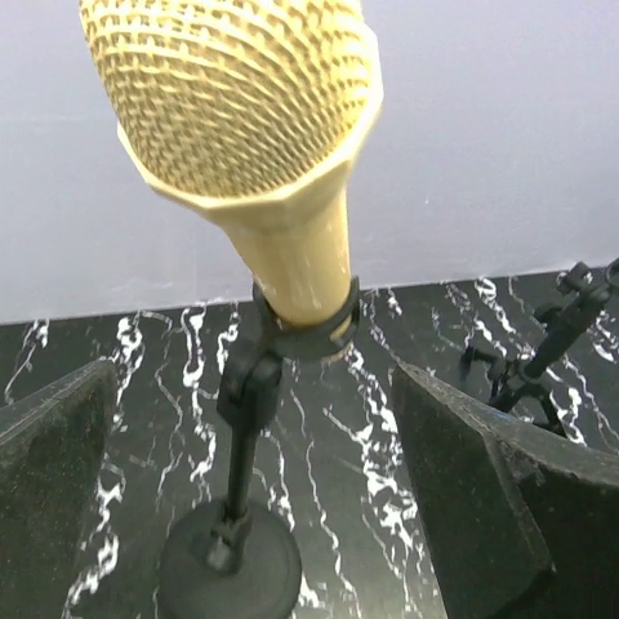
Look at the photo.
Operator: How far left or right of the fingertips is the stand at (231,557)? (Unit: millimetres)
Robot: 15 millimetres left
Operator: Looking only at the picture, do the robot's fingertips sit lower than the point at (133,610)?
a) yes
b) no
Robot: b) no
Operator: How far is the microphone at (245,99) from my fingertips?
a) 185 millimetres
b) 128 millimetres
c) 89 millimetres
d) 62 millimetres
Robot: c) 89 millimetres
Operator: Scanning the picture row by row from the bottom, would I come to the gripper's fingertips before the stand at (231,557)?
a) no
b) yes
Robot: a) no
